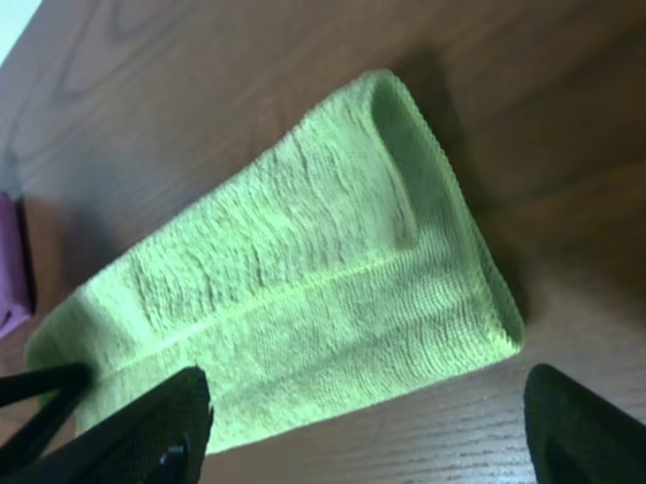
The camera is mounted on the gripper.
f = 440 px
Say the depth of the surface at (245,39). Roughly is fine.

0.23 metres.

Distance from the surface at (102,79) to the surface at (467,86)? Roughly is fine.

0.28 metres.

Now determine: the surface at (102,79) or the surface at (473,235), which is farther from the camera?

The surface at (102,79).

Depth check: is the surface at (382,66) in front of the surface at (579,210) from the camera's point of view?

No.

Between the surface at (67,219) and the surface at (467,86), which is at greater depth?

The surface at (67,219).

